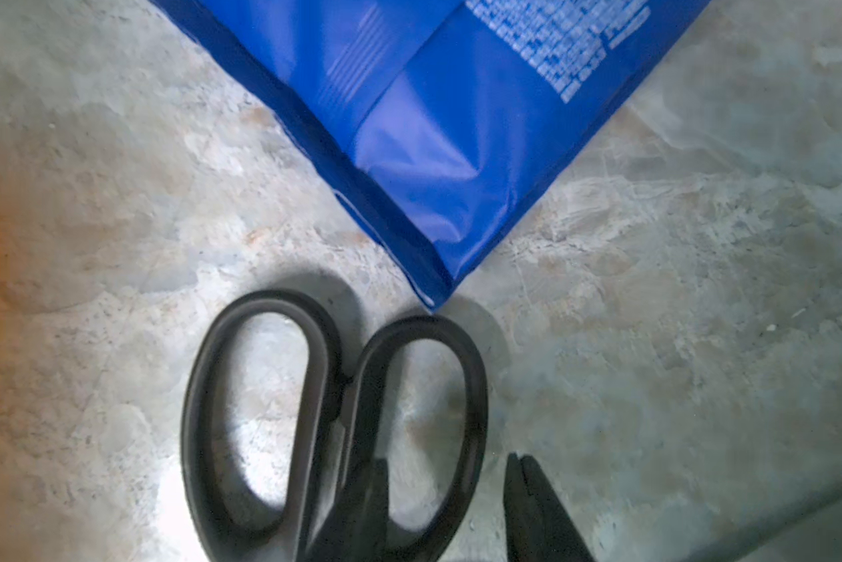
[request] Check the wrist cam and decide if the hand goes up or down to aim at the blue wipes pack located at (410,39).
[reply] Up
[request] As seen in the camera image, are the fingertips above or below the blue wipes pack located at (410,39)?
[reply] Below
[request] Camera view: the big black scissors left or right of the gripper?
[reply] Left
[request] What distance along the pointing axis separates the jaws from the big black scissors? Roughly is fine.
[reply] 2 cm
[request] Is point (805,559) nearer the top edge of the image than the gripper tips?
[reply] No
